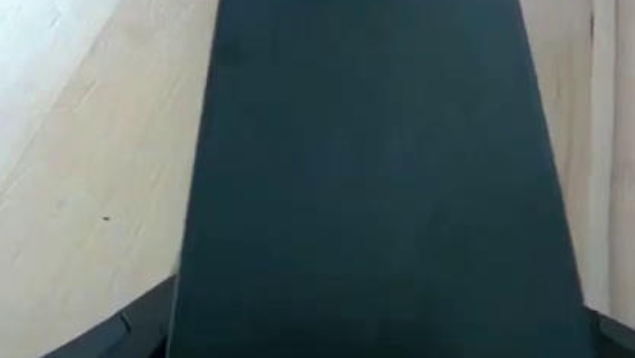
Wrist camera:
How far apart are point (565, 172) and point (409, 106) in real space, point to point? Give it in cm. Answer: 8.0 cm
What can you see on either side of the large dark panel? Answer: A pale, wood-like surface is visible on both its left and right.
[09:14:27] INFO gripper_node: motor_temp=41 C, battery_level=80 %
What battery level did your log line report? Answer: 80 %
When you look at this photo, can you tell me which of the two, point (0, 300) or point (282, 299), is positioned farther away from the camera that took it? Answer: point (0, 300)
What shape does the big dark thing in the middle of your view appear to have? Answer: It looks like a flat, straight-sided panel that gets narrower towards the top of the view.
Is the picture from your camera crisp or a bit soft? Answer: A bit soft
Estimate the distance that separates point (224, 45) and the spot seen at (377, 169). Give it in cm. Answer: 3.1 cm
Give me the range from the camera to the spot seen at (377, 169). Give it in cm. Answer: 7.2 cm
